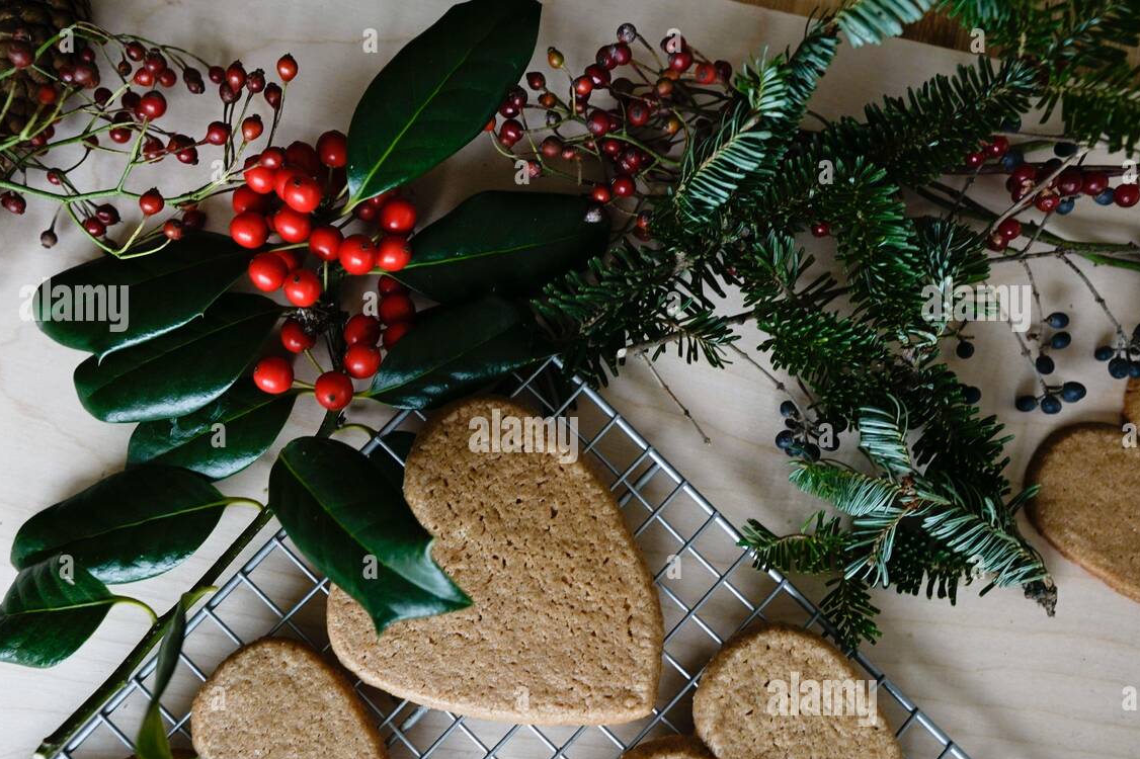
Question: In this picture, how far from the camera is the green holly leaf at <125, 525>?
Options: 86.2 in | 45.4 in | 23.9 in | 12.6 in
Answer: 12.6 in

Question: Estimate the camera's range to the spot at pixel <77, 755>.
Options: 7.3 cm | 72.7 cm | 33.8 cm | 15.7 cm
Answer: 33.8 cm

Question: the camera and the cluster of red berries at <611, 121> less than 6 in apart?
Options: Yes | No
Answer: No

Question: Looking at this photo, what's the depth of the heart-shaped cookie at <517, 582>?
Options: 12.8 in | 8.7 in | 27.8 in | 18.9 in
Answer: 12.8 in

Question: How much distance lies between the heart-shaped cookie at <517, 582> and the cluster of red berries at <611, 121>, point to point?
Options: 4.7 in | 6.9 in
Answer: 4.7 in

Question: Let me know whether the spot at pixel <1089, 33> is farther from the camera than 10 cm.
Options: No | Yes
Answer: Yes

